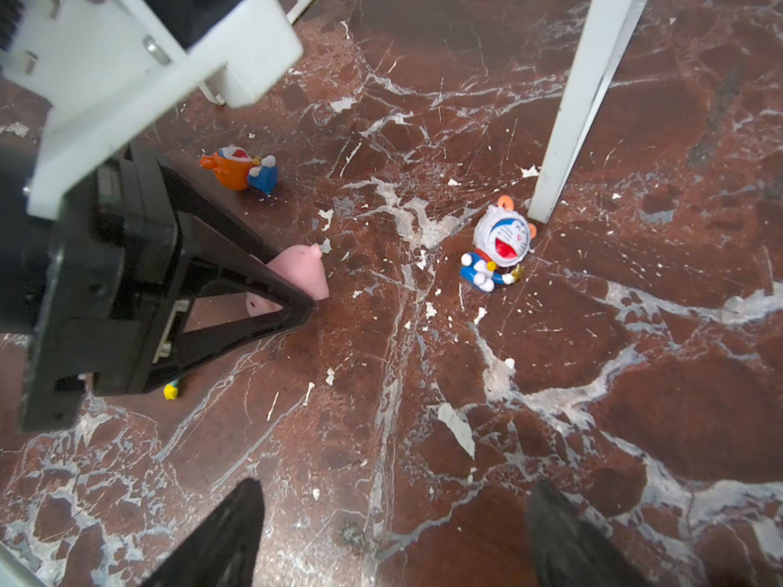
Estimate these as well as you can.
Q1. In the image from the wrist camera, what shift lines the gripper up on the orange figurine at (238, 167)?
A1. left by 4.0 in / up by 2.0 in

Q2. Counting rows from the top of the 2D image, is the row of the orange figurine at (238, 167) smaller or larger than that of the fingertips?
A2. smaller

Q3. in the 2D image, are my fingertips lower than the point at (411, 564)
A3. no

